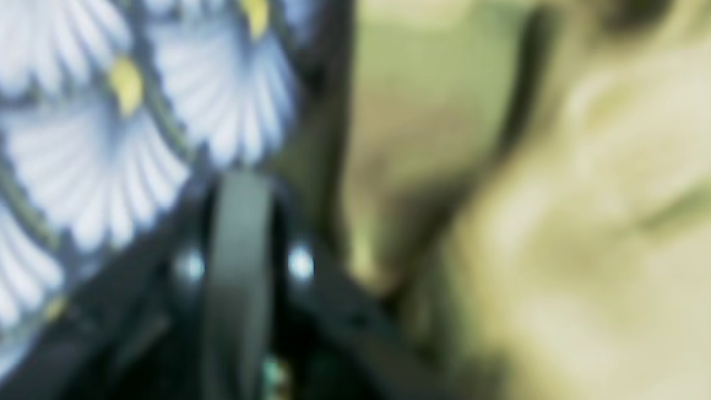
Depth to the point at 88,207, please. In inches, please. Roughly 4.0 in.
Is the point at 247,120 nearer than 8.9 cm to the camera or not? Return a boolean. false
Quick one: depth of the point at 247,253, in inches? Maybe 4.0 in.
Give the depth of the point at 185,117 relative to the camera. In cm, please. Around 11.1 cm.
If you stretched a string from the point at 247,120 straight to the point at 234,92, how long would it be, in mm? Around 5 mm.
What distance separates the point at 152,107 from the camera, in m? Close to 0.107 m.
